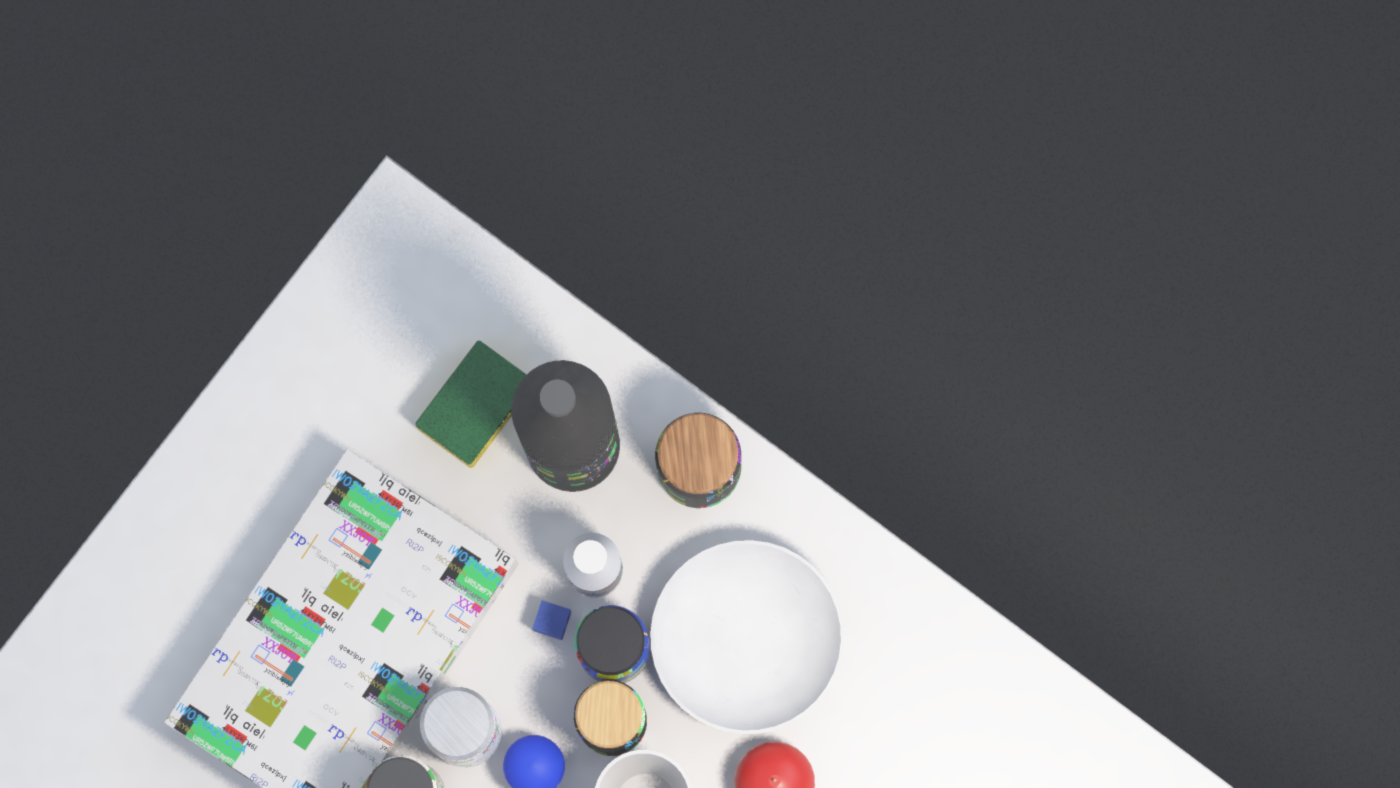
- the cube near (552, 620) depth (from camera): 3.58 m
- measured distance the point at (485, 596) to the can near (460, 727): 0.14 m
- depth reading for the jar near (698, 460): 3.53 m
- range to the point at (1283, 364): 4.41 m
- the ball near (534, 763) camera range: 3.54 m
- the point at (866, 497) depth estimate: 4.39 m
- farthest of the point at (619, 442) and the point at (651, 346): the point at (651, 346)
